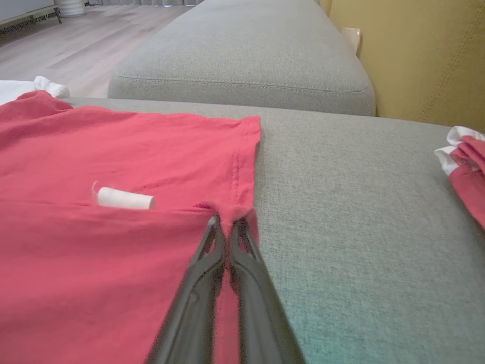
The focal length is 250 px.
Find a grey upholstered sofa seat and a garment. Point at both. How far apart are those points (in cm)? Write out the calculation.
Grey upholstered sofa seat: pixel (247, 52), depth ≈ 50.1 cm
Garment: pixel (43, 272), depth ≈ 12.7 cm
Gap in the image plane ≈ 36.9 cm
Depth gap = 50.1 - 12.7 = 37.4 cm
Straight-line distance = sqrt(gap in the image plane^2 + depth gap^2) = sqrt(36.9^2 + 37.4^2) = 52.5 cm
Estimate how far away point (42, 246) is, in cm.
13.4
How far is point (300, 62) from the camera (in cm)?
48.1
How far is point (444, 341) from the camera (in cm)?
11.8
